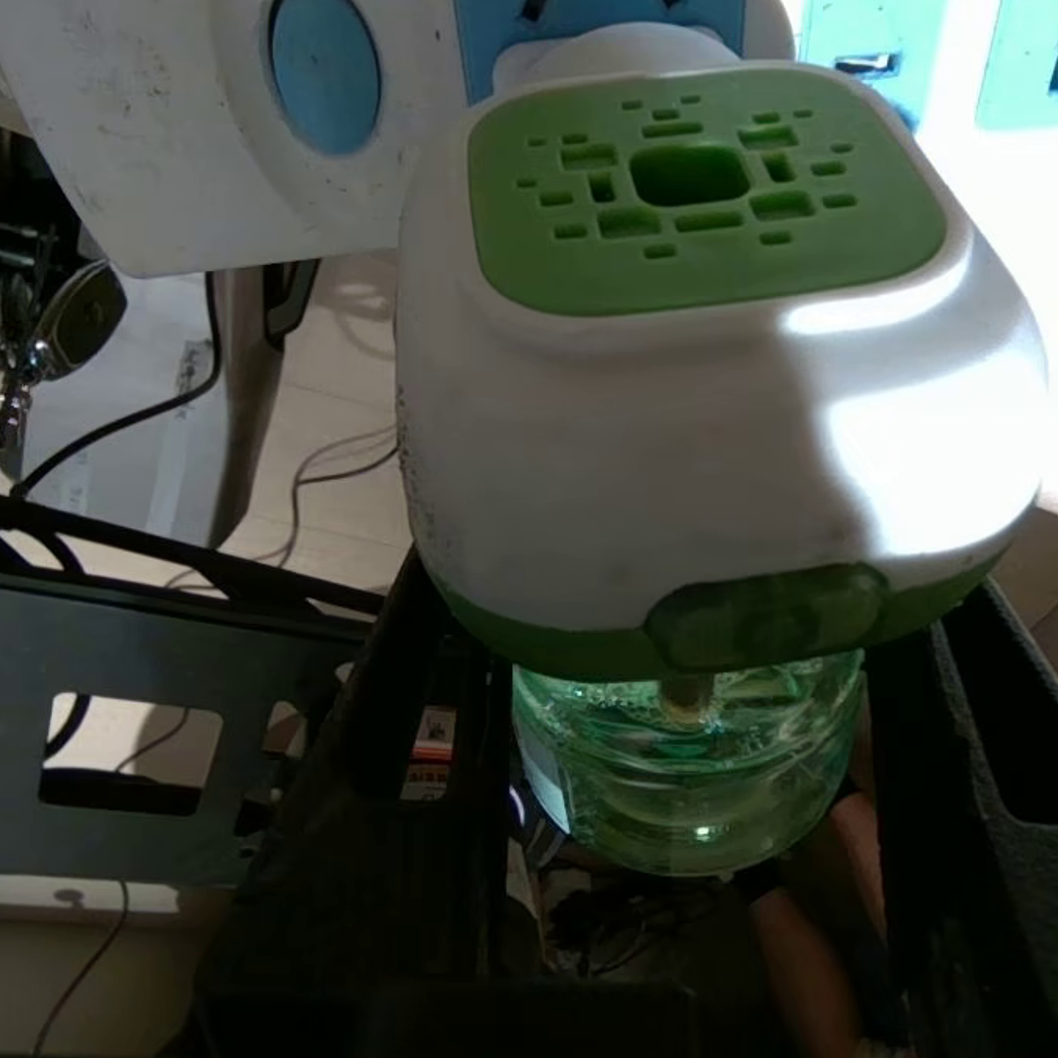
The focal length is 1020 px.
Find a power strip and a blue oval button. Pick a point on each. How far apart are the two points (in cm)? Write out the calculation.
Power strip: pixel (220, 143), depth: about 12.5 cm
Blue oval button: pixel (322, 63), depth: about 12.0 cm
Gap in the image plane: about 1.6 cm
Depth gap = 12.5 - 12.0 = 0.5 cm
Distance = sqrt(gap in the image plane^2 + depth gap^2) = sqrt(1.6^2 + 0.5^2) = 1.7 cm
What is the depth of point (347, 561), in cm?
127.7
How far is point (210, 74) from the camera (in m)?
0.12
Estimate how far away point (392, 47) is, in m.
0.12
